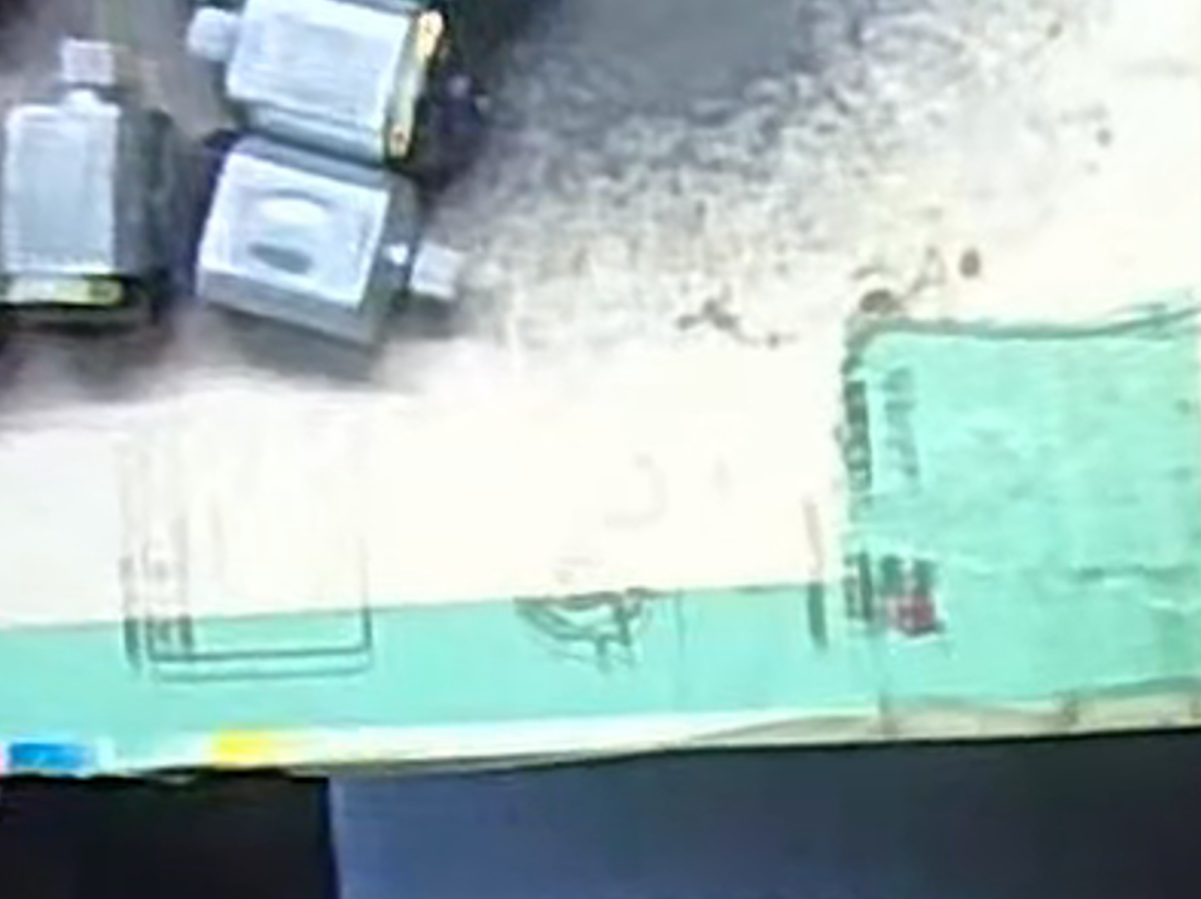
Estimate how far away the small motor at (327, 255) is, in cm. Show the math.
Edges: (204, 214), (460, 282)
Actual span: about 3.0 cm
Apparent span = sqrt((460 - 204)^2 + (282 - 214)^2) = 265 px
Focal length: about 2400 px
Depth = focal length * actual span / apparent span = 2400 * 3.0 / 265 = 27.2 cm
